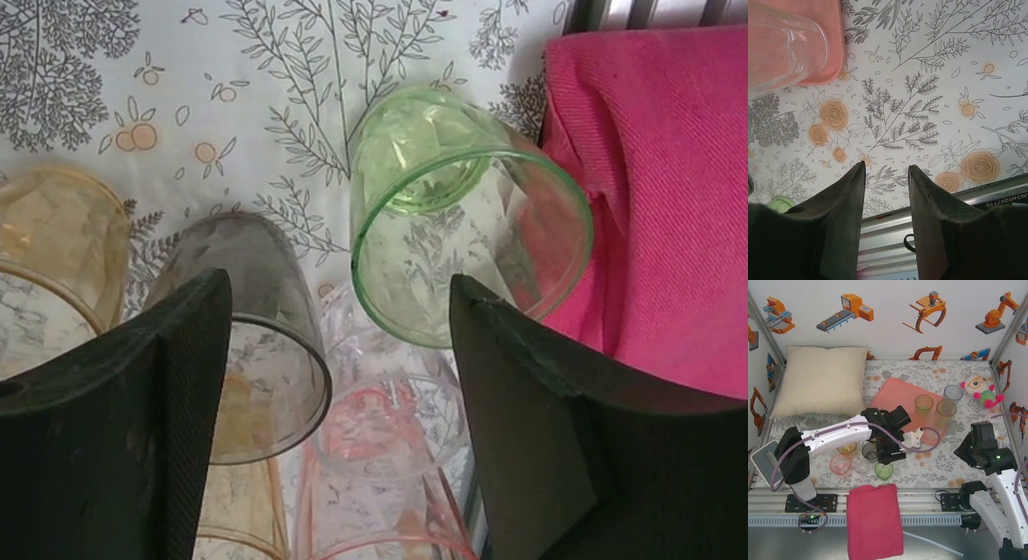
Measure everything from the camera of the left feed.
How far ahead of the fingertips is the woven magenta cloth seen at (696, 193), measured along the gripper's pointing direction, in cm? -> Something like 5.3 cm.
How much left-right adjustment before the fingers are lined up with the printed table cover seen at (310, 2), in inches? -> For the printed table cover seen at (310, 2): 0.4 in to the left.
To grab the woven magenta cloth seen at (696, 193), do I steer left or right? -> Confirmed: right.
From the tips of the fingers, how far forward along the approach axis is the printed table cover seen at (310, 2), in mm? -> 108 mm in the pointing direction.
